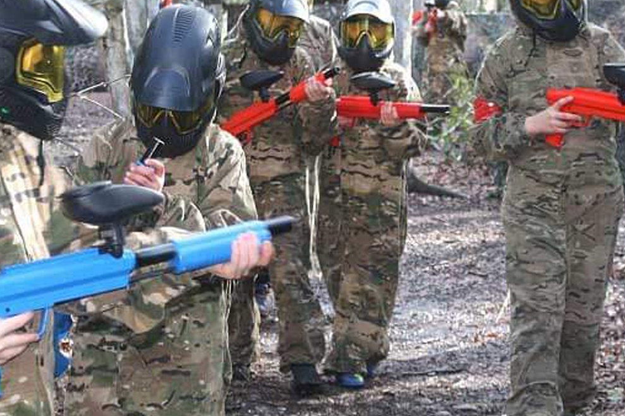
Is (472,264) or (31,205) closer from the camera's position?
(31,205)

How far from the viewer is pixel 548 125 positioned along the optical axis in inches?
240

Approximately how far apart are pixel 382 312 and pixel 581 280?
6.35ft

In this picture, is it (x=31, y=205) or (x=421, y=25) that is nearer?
(x=31, y=205)

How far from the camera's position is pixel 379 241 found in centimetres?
808

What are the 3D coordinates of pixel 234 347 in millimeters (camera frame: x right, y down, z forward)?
(-462, 822, 8007)

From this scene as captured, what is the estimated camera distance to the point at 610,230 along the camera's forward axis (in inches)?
249

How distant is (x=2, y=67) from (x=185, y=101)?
157 cm

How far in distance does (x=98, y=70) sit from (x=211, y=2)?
31.4 feet

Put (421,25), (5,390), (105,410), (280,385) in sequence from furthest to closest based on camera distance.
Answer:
(421,25)
(280,385)
(105,410)
(5,390)

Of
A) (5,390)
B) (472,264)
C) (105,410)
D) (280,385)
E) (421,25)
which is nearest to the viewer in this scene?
(5,390)

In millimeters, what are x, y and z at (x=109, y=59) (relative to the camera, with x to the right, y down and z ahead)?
(-1865, -1367, 12359)

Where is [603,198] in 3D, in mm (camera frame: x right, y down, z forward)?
(1334, -44, 6252)

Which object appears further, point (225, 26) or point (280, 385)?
point (225, 26)

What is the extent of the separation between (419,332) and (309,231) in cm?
171

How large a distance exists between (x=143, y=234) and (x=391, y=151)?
4447mm

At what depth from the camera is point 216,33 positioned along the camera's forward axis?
5.14m

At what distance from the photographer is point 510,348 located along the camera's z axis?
626cm

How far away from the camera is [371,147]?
811 cm

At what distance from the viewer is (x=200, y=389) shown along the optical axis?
4.82 m

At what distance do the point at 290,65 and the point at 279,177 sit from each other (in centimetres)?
70

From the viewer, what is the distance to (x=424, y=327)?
9725mm

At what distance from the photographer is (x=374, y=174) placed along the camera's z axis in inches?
319
